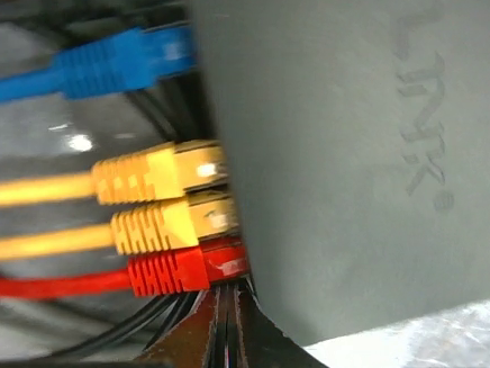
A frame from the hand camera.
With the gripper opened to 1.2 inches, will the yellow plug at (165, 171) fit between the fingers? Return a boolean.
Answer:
true
